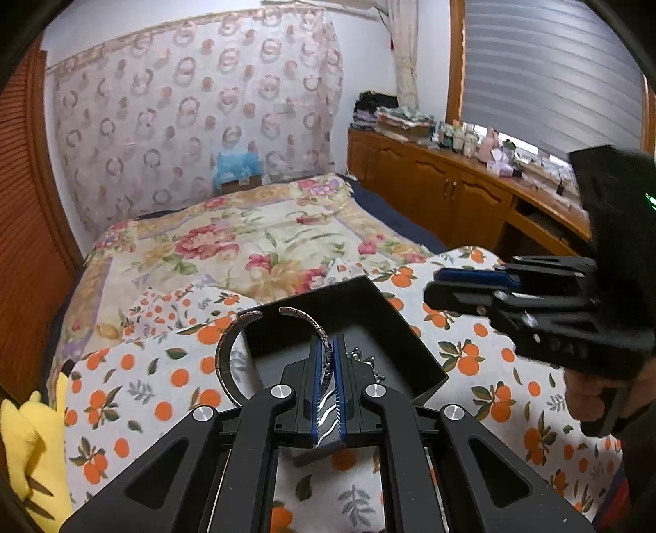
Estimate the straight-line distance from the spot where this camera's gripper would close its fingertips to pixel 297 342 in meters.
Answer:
0.121

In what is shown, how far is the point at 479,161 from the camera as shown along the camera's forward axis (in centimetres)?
126.2

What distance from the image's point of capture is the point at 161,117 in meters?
1.203

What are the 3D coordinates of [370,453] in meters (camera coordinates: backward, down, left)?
(-0.168, 0.142, -0.034)

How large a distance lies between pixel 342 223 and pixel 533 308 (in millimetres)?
966

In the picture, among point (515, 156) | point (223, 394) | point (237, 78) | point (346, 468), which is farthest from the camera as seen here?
point (237, 78)

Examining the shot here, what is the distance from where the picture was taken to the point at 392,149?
1.600 metres

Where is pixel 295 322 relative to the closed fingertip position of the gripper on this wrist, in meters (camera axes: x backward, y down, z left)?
(-0.105, 0.006, 0.030)

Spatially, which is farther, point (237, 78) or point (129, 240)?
point (237, 78)

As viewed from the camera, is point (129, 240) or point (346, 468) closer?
point (346, 468)

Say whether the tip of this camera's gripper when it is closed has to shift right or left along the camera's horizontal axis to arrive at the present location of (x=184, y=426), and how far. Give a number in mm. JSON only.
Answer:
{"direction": "left", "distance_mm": 42}

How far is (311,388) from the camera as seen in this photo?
0.272 feet

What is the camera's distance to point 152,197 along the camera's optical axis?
4.964ft

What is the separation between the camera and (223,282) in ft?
2.387

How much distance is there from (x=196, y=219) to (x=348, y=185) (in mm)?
815

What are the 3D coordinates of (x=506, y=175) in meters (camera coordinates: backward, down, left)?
(-1.043, -0.569, -0.981)

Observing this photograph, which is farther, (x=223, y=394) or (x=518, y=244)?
(x=518, y=244)

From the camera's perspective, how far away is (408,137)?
1.461 meters

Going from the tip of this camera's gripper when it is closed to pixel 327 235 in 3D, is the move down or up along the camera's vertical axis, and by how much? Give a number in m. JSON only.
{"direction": "up", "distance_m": 0.199}

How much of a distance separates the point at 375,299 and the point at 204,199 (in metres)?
1.952

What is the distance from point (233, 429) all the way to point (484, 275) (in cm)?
16.1

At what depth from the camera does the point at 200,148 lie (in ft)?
4.976

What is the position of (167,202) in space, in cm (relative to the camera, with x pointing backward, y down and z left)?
(-160.7, -59.4, 125.0)

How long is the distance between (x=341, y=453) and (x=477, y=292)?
15.8 cm

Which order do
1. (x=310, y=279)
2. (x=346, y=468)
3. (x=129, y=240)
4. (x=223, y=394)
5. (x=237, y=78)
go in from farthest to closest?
(x=237, y=78)
(x=129, y=240)
(x=310, y=279)
(x=223, y=394)
(x=346, y=468)

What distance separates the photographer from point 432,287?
143 mm

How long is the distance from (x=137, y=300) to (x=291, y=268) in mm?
521
